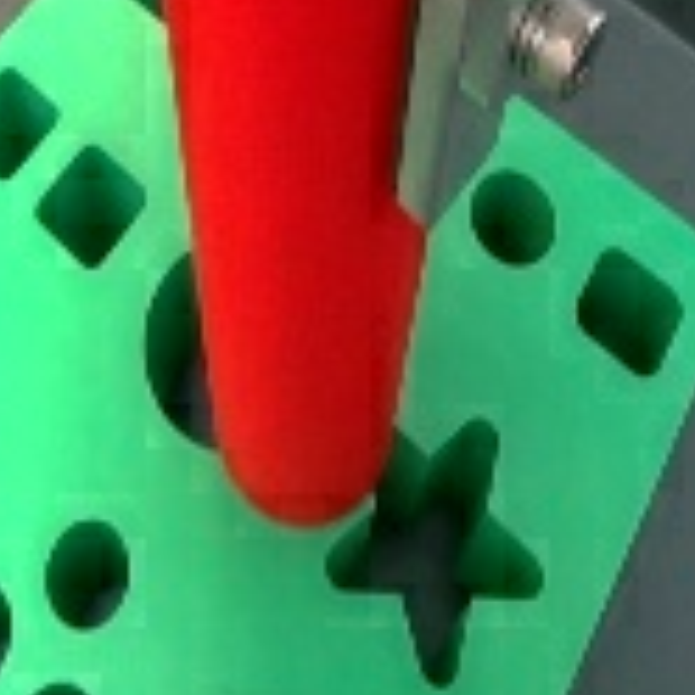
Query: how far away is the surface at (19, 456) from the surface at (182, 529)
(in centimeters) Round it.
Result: It comes to 5 centimeters.
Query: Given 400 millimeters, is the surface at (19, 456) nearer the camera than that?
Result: yes
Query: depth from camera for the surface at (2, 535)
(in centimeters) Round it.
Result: About 23 centimeters from the camera.
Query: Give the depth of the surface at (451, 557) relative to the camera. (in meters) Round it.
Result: Its depth is about 0.29 meters.
